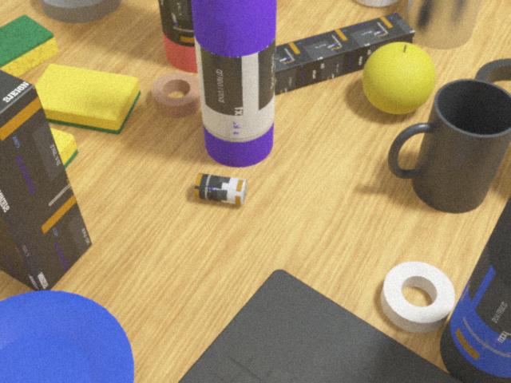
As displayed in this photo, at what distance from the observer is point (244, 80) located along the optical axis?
0.59 meters

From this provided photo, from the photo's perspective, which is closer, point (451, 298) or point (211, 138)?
point (451, 298)

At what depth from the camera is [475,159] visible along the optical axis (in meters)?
0.58

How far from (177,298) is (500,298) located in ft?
0.93

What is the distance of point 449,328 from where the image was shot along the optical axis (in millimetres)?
524

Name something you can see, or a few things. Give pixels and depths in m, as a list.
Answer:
- box [335,52]: 0.744 m
- mug [454,152]: 0.580 m

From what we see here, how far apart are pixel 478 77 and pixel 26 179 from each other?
51.4 centimetres

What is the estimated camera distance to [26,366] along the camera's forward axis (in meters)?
0.54

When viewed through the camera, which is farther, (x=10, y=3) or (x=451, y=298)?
(x=10, y=3)

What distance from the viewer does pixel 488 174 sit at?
601 millimetres

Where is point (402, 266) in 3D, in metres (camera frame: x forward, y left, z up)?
(0.581, -0.134, -0.069)

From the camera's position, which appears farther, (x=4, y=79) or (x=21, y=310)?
(x=21, y=310)

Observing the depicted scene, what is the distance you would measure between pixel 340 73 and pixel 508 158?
0.22 m

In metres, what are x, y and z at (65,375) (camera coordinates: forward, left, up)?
(0.533, 0.159, -0.154)

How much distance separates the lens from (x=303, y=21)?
84.5 cm

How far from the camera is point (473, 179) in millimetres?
601

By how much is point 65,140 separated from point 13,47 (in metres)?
0.18

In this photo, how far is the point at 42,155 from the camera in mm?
500
